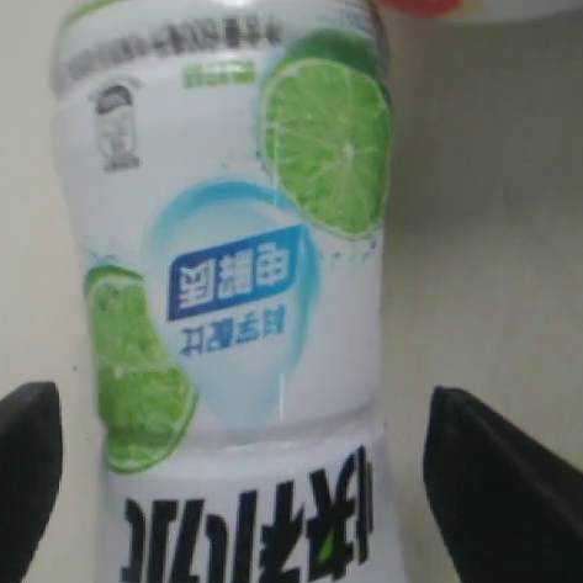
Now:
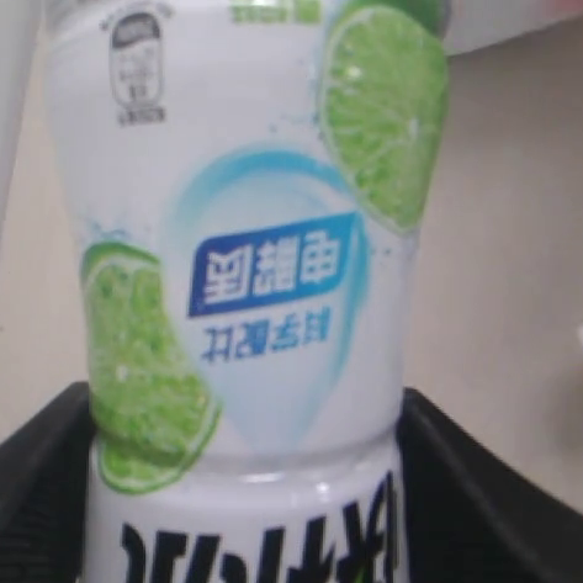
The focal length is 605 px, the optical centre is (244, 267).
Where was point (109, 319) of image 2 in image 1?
moved
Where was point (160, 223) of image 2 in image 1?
moved
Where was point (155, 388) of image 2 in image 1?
moved
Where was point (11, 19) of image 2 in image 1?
out of view
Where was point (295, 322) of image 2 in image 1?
moved
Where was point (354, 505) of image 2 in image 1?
moved
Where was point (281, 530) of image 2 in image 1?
moved
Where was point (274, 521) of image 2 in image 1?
moved
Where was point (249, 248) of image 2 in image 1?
moved
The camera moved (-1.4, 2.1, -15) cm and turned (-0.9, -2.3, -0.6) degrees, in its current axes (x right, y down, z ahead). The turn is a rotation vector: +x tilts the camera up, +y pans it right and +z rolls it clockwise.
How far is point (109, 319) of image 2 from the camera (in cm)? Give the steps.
Same point in image 1: it moved, so can't triangulate
Depth: about 8.8 cm
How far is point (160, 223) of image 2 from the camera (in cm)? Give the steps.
Same point in image 1: it moved, so can't triangulate
Depth: about 8.3 cm
